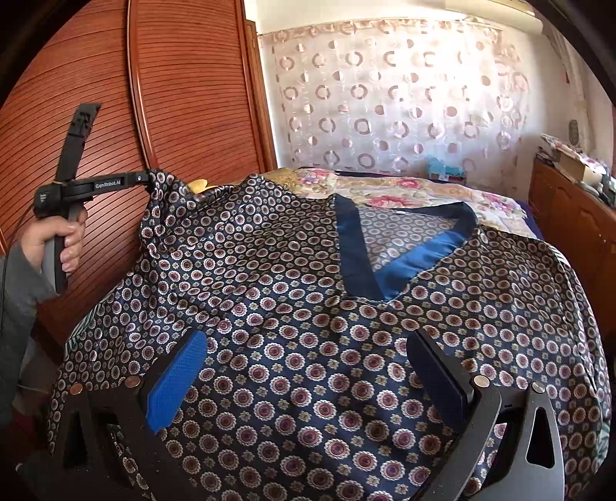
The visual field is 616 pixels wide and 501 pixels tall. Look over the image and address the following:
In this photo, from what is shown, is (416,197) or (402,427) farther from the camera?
(416,197)

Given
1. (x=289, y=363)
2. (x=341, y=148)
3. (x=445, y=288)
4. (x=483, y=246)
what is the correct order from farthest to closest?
(x=341, y=148) → (x=483, y=246) → (x=445, y=288) → (x=289, y=363)

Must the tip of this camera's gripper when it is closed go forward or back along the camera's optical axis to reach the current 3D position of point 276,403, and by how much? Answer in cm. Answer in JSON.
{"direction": "forward", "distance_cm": 3.6}

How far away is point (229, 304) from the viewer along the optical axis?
0.263 metres

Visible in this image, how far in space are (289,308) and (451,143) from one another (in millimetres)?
1840

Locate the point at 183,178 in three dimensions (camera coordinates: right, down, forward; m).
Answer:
(-0.504, -0.341, 0.834)

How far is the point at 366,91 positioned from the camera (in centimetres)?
146.5

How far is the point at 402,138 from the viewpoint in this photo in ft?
5.168

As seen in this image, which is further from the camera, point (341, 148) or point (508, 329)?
point (341, 148)

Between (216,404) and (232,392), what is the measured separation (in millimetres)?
17

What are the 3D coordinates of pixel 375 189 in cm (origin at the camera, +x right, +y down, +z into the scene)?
(33.3, -37.4, 115.1)

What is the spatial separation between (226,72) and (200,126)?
13.50 inches

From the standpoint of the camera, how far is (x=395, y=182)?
1177 mm

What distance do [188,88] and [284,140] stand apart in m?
1.427

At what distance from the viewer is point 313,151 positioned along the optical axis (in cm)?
197.5

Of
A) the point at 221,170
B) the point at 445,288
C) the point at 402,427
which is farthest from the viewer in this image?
the point at 221,170

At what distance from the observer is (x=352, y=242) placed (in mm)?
333

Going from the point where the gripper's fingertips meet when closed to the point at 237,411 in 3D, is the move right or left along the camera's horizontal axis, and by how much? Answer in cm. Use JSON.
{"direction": "left", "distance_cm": 5.9}

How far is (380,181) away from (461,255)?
1036 mm

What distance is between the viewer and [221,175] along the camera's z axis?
1.024 metres

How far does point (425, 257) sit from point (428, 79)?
174.5 centimetres

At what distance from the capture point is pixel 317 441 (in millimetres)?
136

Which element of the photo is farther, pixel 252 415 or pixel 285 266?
pixel 285 266

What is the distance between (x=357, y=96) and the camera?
4.978 ft

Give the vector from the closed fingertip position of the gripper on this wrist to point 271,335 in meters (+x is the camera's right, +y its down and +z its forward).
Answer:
(-0.037, 0.032, 0.094)

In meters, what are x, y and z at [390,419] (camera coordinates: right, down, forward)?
(0.059, 0.113, 0.142)

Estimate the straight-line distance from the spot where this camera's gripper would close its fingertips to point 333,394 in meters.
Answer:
0.077
